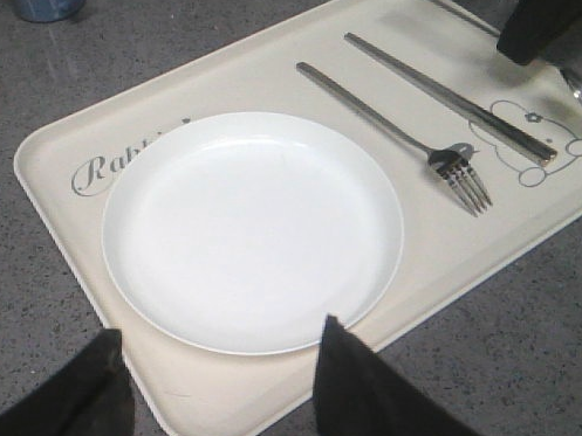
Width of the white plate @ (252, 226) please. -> My estimate is 182 millimetres.
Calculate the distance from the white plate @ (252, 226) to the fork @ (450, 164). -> Close to 135 millimetres.
